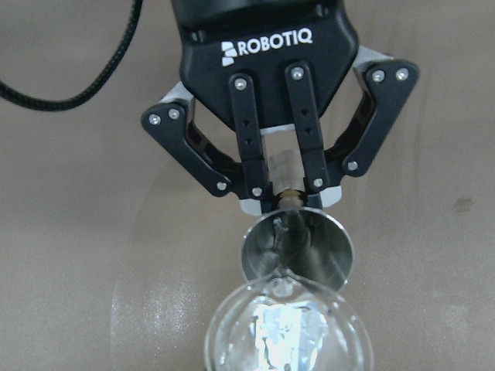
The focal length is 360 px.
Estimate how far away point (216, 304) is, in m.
0.336
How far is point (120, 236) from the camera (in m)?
0.349
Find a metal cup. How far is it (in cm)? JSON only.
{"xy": [302, 239], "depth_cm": 16.5}
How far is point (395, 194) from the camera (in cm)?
32.5
